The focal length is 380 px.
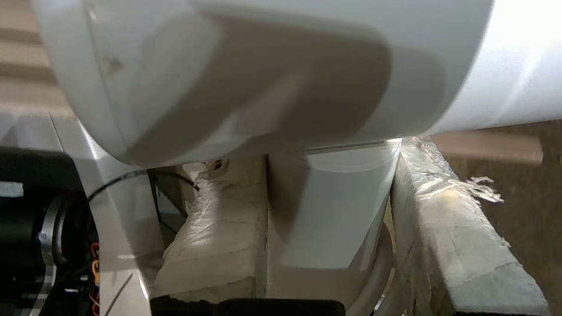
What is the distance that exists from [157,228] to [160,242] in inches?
0.93

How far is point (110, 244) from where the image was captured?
540 millimetres

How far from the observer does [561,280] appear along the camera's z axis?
1.196 ft

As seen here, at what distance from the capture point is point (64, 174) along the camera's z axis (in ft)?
1.608

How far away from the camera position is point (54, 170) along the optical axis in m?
0.484

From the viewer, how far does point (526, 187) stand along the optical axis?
16.21 inches

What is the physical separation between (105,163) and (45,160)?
2.72 inches

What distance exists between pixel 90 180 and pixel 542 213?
1.738 ft

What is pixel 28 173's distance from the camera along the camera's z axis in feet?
1.584

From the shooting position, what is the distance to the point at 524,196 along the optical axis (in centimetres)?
41.4

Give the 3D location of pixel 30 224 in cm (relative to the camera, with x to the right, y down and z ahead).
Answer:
(-35.1, 9.4, 54.8)

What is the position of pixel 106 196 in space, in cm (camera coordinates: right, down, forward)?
(-22.9, 5.0, 50.9)

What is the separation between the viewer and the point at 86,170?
0.487 metres

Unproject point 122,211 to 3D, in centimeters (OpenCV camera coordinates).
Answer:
(-21.3, 7.2, 52.3)

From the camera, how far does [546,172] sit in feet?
1.264

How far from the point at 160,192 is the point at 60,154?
0.137 meters
